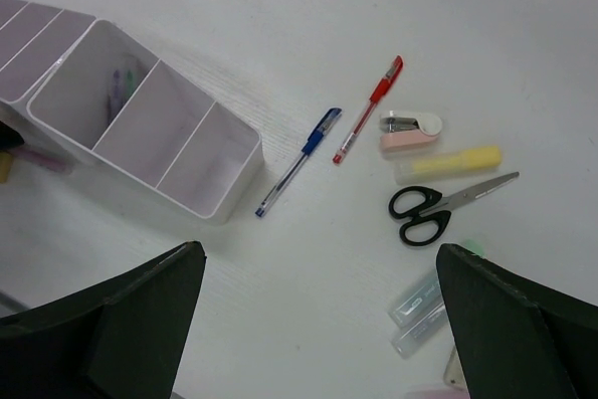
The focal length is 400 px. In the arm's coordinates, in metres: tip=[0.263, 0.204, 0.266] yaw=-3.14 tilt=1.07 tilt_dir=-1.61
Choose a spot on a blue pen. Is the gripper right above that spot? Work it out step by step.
Blue pen: at (332, 117)
Spot straight below the gripper: (305, 272)
Gap right in the picture: about 0.029 m
Gap up in the picture: about 0.169 m
Picture right, in the arm's axes = (cos(yaw), sin(yaw)) = (cos(-3.14), sin(-3.14)) = (-1.000, -0.002)
Picture up, in the arm's axes = (-sin(yaw), cos(yaw)) = (0.002, -1.000)
Move = gap right * picture right + gap up * picture up = 0.029 * (-1.000, -0.002) + 0.169 * (0.002, -1.000) = (-0.029, -0.169) m
Target = tip + move = (0.263, 0.204) + (-0.029, -0.169) = (0.234, 0.035) m
Distance to move = sqrt((-0.029)^2 + (-0.169)^2) = 0.171 m
Lined up (within 0.02 m)? 0.171 >= 0.02, so no
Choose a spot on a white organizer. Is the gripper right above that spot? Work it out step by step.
White organizer: at (43, 92)
Spot straight below the gripper: (305, 272)
Gap right in the picture: about -0.197 m
Gap up in the picture: about 0.126 m
Picture right, in the arm's axes = (cos(yaw), sin(yaw)) = (cos(-3.14), sin(-3.14)) = (-1.000, -0.002)
Picture up, in the arm's axes = (-sin(yaw), cos(yaw)) = (0.002, -1.000)
Move = gap right * picture right + gap up * picture up = -0.197 * (-1.000, -0.002) + 0.126 * (0.002, -1.000) = (0.197, -0.126) m
Target = tip + move = (0.263, 0.204) + (0.197, -0.126) = (0.460, 0.078) m
Distance to move = sqrt(0.197^2 + (-0.126)^2) = 0.234 m
Lined up (within 0.02 m)? 0.234 >= 0.02, so no
